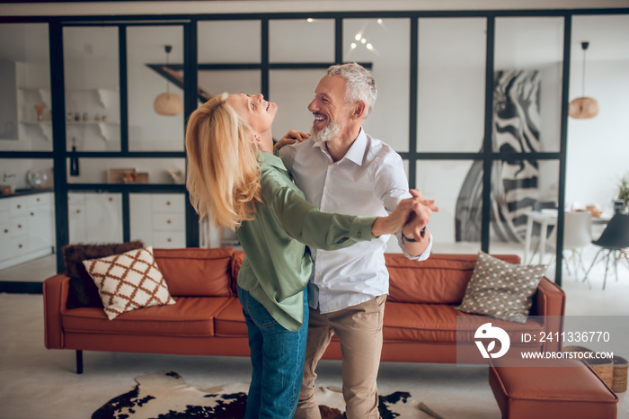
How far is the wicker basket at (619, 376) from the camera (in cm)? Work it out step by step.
Edge pixels: (621, 356), (619, 393)
True size ≈ 20.5 cm
Size in the image = √((621 − 619)² + (393 − 356)²) = 37 px
Focal length ≈ 470 px
Distance from the camera = focal length × true size ÷ size in the image = 470 × 20.5 ÷ 37 = 260.4 cm
